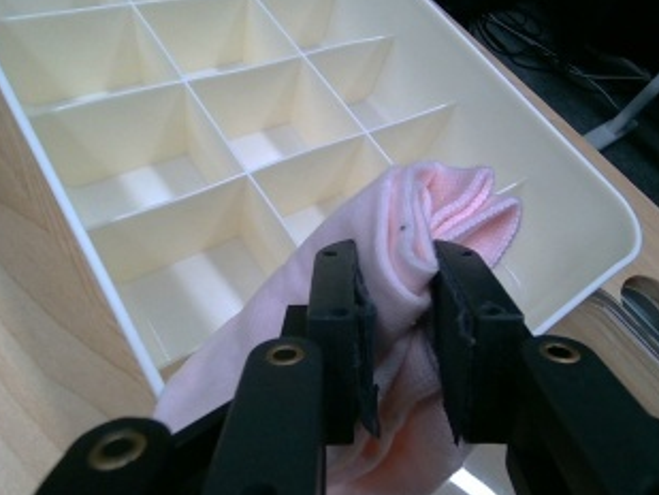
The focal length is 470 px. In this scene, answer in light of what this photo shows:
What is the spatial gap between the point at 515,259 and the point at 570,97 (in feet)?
5.714

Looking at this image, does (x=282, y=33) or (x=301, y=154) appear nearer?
(x=301, y=154)

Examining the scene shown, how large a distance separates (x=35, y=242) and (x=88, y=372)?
0.066 m

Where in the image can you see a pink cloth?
(404, 248)

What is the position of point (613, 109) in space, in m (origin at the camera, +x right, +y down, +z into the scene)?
(1.073, -0.521, 1.689)

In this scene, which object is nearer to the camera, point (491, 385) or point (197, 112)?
point (491, 385)

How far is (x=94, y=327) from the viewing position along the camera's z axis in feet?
0.648

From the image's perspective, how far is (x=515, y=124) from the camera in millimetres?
233

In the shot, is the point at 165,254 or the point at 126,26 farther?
the point at 126,26

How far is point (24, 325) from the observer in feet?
0.630

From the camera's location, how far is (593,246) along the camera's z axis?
211 millimetres

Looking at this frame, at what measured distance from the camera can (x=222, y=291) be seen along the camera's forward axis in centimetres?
21.5

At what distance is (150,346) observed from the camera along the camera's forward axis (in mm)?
196

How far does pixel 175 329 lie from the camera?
20.2 cm

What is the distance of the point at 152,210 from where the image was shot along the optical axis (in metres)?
0.177

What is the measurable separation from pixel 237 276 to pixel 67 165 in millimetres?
89

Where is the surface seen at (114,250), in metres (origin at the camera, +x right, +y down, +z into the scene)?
(-0.083, 0.001, 0.184)

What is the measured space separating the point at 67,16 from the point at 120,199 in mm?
87
